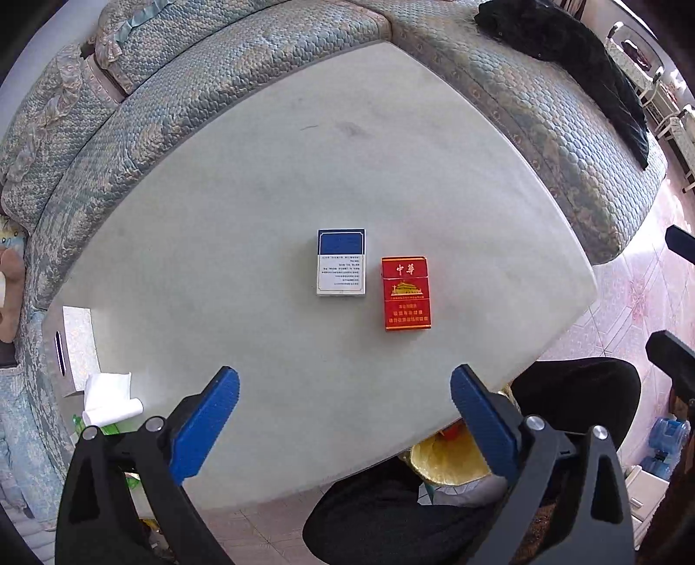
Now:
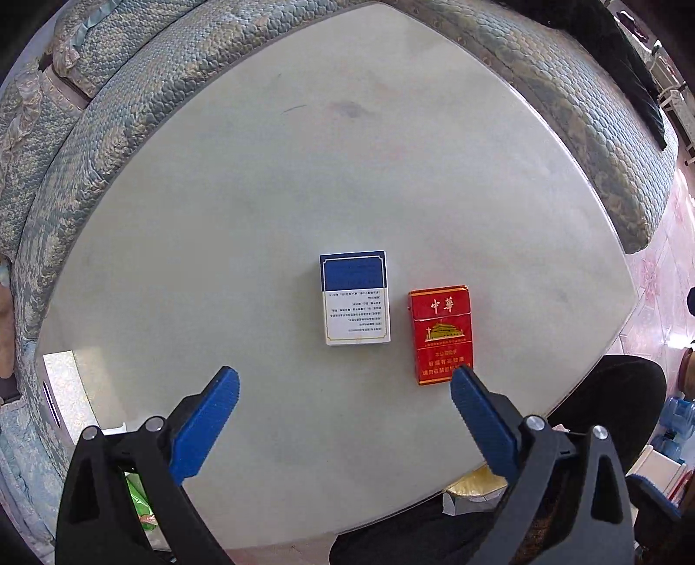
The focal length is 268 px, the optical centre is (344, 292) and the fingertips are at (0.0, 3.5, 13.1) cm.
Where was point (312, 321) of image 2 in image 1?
[306, 277]
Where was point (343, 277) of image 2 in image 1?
[334, 246]
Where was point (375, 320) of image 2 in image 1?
[354, 277]
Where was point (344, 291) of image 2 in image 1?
[333, 255]
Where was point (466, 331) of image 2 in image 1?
[424, 291]
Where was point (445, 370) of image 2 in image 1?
[406, 320]
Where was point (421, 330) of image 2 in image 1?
[388, 286]
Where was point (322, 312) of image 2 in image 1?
[316, 270]
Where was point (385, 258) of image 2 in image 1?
[365, 234]
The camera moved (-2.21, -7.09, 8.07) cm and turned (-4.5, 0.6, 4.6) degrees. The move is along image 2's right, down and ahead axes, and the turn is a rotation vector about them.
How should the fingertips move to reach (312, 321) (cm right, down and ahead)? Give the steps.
Match in image 1: (306, 277)
Lens distortion: small
Corrected for the turn = (306, 277) rotated by (4.5, -0.6, -4.6) degrees = (301, 259)
Disparity in y = 259 - 321 = -62 px
Pixels from centre = 259 - 292 = -33 px
Depth = (focal length * move down - pixels from centre * move ahead) / disparity = (268 * (-7.09) - (-33) * 8.07) / (-62) = (-1900.12 - (-266.31)) / (-62) = -1633.81 / (-62) = 26.4 cm
Right of the camera = (x - centre x) * depth / focal length = (312 - 344) * 26.4 / 268 = -3.2 cm
Down from the camera = (y - centre y) * depth / focal length = (321 - 292) * 26.4 / 268 = 2.9 cm
From the fingertips = (right, down, depth) - fingertips = (-3.2, 2.9, 26.4) - (0.0, 3.5, 13.1) = (-3.2, -0.6, 13.3) cm
Would the fingertips close on that exact spot? no
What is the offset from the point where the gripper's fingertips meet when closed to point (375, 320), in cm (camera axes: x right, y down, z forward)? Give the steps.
Match in image 1: (354, 277)
Lens distortion: small
Corrected for the turn = (354, 277) rotated by (4.5, -0.6, -4.6) degrees = (349, 255)
Disparity in y = 255 - 320 = -65 px
Pixels from centre = 255 - 292 = -37 px
Depth = (focal length * move down - pixels from centre * move ahead) / disparity = (268 * (-7.09) - (-37) * 8.07) / (-65) = (-1900.12 - (-298.59)) / (-65) = -1601.53 / (-65) = 24.6 cm
Right of the camera = (x - centre x) * depth / focal length = (375 - 344) * 24.6 / 268 = 2.8 cm
Down from the camera = (y - centre y) * depth / focal length = (320 - 292) * 24.6 / 268 = 2.6 cm
From the fingertips = (right, down, depth) - fingertips = (2.8, 2.6, 24.6) - (0.0, 3.5, 13.1) = (2.8, -0.9, 11.5) cm
Would the fingertips close on that exact spot? no
